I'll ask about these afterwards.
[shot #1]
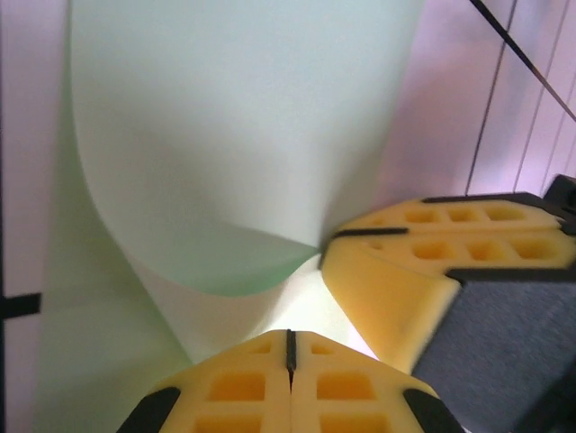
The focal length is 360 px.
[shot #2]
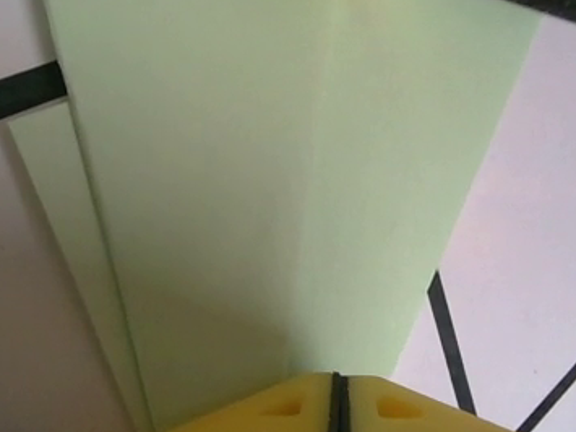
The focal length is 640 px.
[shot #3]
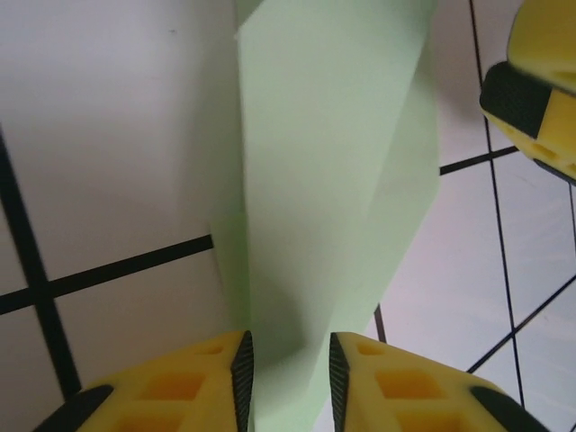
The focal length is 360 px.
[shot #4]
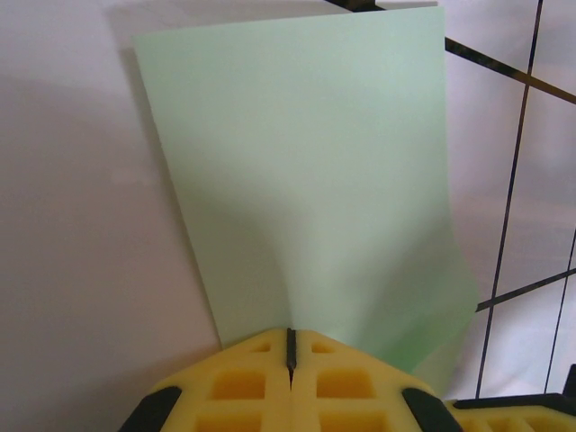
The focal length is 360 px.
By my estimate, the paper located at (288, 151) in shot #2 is 9.4 cm from the camera.
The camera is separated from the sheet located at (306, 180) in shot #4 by 9.0 cm.
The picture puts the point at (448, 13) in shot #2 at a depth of 10.9 cm.
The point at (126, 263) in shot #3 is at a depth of 8.9 cm.
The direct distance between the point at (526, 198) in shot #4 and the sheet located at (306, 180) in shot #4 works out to 13.6 cm.
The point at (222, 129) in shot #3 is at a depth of 10.3 cm.
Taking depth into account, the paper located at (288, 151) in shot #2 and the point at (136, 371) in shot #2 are 3.6 cm apart.
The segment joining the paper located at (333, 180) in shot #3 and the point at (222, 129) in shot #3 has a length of 4.4 cm.
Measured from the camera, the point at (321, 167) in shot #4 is 9.2 cm away.
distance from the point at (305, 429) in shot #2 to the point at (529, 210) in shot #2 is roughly 7.6 cm
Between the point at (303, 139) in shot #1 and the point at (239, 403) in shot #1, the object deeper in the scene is the point at (303, 139) in shot #1.
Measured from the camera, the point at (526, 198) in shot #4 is 16.9 cm away.
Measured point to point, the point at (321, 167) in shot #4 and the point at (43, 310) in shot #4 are 6.6 cm apart.
